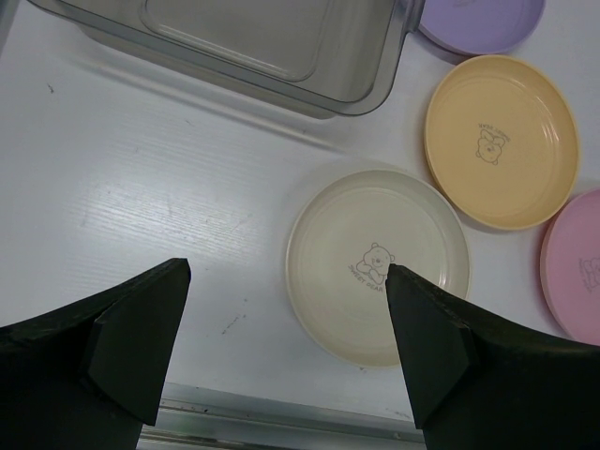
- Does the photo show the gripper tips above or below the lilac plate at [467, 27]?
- below
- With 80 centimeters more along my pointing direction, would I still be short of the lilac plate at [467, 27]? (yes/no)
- no
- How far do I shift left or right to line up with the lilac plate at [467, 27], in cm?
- right: 20.0 centimeters
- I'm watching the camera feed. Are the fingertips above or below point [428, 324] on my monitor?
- above
